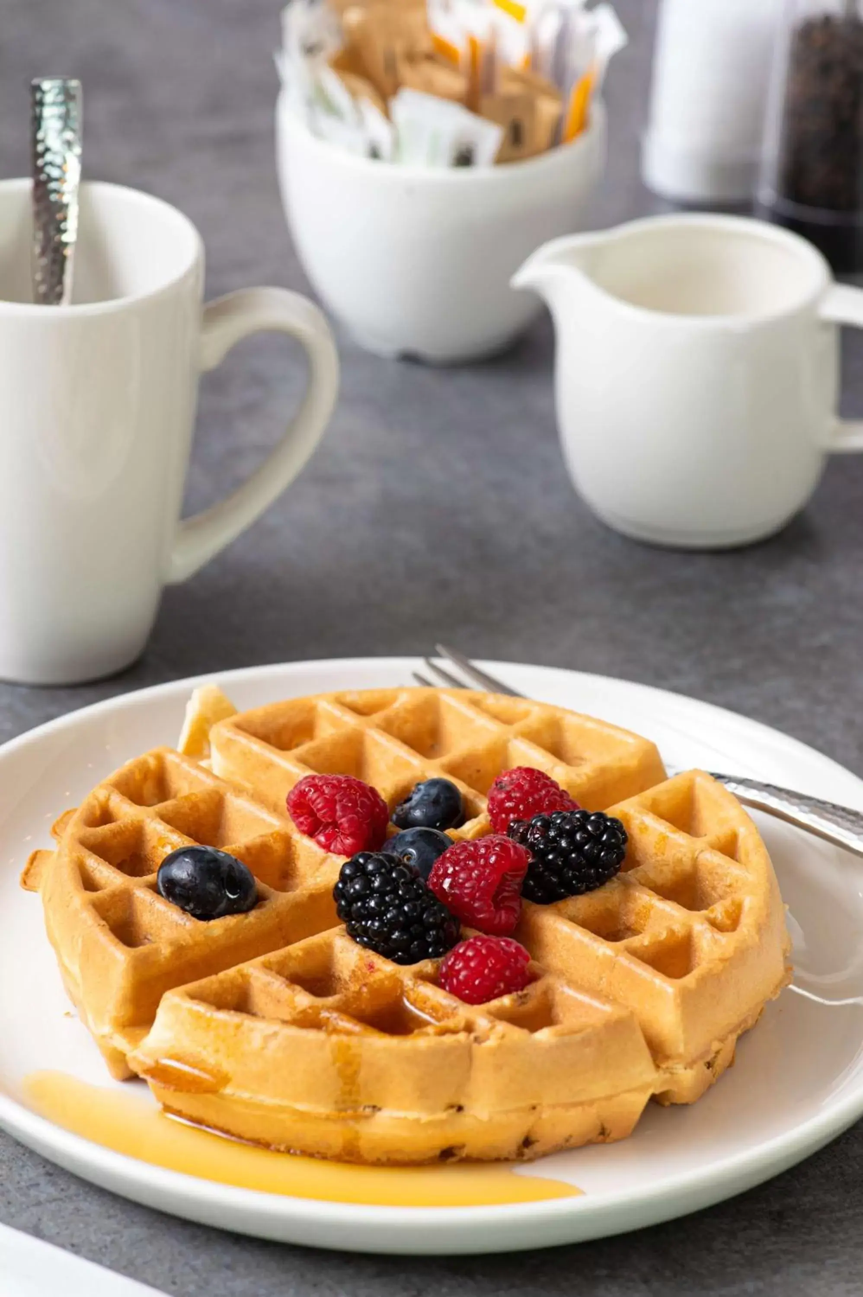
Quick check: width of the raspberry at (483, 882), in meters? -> 0.021m
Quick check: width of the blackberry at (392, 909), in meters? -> 0.019m
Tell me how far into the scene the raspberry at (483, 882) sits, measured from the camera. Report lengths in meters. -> 0.582m
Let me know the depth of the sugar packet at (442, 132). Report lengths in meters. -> 0.853m
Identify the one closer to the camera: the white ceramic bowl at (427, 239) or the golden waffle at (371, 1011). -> The golden waffle
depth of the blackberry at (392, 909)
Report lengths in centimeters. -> 58.4cm
